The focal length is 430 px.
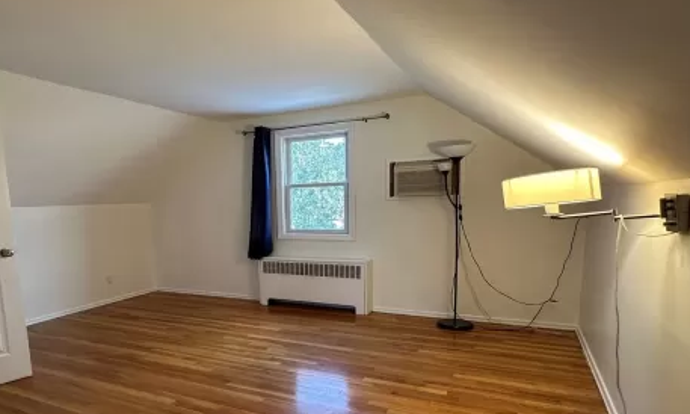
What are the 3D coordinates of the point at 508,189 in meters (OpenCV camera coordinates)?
(0.62, -0.05, 1.92)

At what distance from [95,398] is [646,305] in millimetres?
2850

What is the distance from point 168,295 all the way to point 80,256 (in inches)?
48.2

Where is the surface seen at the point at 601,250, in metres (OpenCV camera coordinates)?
(1.57, 0.30, 3.15)

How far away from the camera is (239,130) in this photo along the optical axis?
16.4 ft

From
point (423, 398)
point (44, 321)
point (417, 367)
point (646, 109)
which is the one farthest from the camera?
point (44, 321)

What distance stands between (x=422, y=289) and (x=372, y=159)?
4.49 ft

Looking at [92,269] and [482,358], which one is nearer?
[482,358]

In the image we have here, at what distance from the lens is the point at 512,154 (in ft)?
13.7

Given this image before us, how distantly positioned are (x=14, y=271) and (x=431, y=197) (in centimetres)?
354

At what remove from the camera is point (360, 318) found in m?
4.34

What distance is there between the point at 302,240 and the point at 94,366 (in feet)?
8.50

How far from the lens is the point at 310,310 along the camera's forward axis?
4.60 metres

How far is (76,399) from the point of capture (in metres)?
2.32

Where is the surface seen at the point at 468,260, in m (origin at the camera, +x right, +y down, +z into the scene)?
(1.08, 0.52, 4.27)

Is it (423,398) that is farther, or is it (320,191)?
(320,191)

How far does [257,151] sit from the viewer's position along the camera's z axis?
15.7 feet

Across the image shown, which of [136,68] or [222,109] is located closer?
[136,68]

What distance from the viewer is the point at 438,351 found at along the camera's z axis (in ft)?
11.3

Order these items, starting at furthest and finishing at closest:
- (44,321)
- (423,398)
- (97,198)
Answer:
(97,198) > (44,321) > (423,398)

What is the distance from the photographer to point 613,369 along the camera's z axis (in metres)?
2.49

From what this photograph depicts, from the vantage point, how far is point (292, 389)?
2.63 metres

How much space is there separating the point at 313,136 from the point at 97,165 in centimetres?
229
